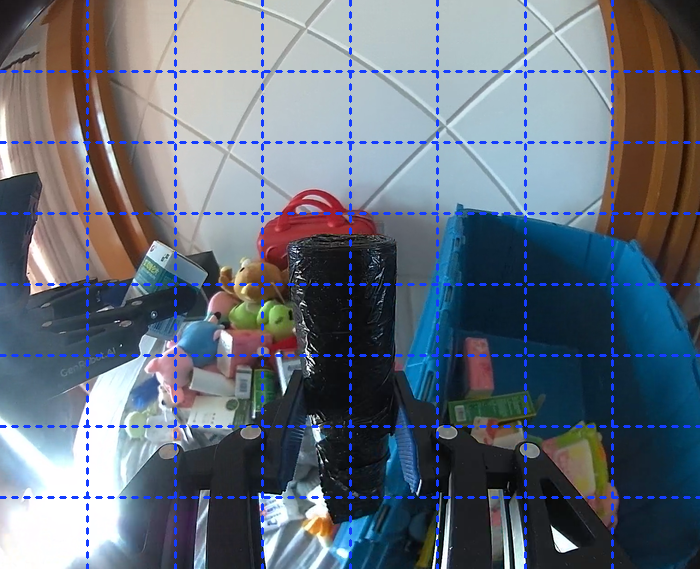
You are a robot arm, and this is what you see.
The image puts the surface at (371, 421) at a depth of 0.10 meters.
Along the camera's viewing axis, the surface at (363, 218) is 0.61 meters out.
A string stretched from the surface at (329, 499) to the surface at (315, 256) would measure 0.11 meters.
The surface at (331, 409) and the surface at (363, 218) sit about 0.55 meters from each other.
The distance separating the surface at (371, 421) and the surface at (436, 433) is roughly 0.03 meters.
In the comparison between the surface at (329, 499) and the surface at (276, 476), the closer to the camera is the surface at (276, 476).
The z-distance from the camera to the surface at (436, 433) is 0.07 meters.
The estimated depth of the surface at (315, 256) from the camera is 0.09 meters.
